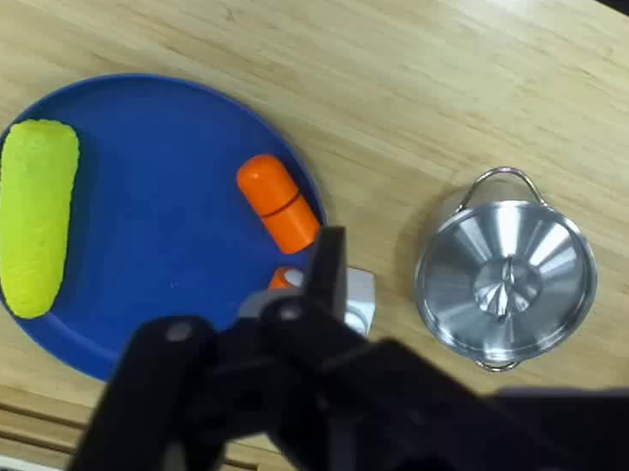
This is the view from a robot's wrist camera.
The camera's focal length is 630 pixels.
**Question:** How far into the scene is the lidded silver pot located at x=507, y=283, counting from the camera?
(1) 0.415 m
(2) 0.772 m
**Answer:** (1)

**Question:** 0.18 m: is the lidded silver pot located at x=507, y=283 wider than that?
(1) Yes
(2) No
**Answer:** (2)

